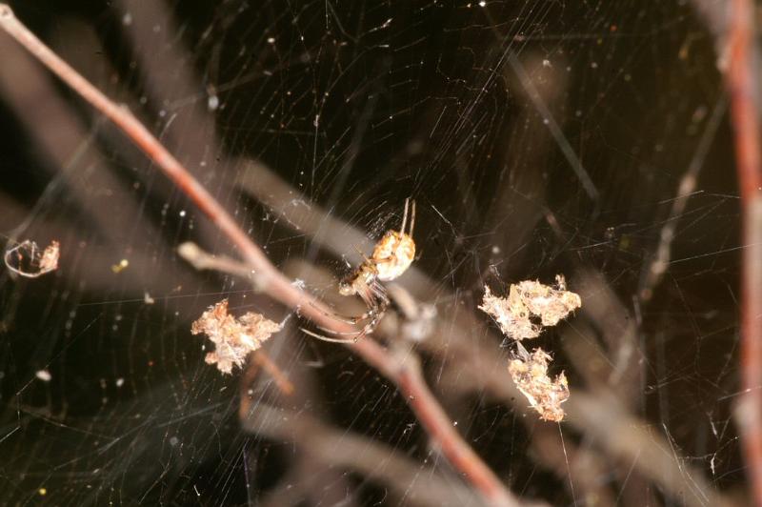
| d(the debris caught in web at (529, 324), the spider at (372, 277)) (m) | 0.014 |
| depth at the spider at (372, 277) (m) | 0.052 |
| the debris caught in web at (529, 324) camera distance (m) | 0.053 |
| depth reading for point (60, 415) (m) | 0.046 |
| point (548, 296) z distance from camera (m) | 0.053 |
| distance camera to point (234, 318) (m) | 0.050 |
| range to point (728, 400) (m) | 0.055 |
